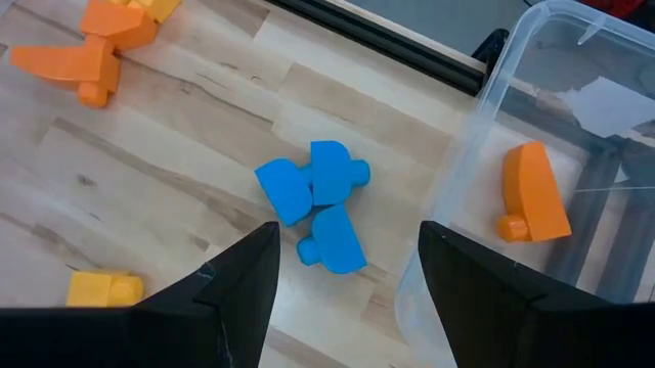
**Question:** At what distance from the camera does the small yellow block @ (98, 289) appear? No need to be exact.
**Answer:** In this image, the depth of the small yellow block @ (98, 289) is roughly 31 centimetres.

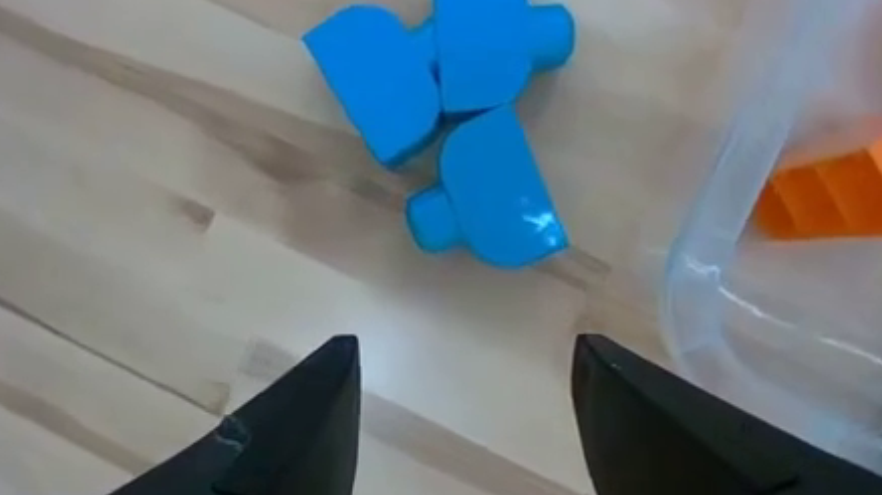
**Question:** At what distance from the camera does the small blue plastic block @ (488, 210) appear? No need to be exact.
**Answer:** In this image, the depth of the small blue plastic block @ (488, 210) is roughly 27 centimetres.

